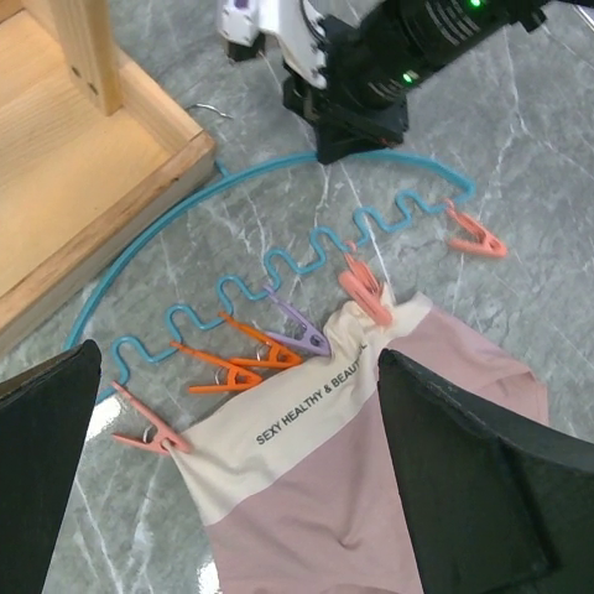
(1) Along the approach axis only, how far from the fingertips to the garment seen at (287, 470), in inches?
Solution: about 2.3 inches
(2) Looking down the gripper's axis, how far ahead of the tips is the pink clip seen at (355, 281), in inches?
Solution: about 7.9 inches
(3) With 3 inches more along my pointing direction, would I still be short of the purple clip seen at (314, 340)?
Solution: yes
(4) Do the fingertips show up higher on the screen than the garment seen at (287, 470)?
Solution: yes
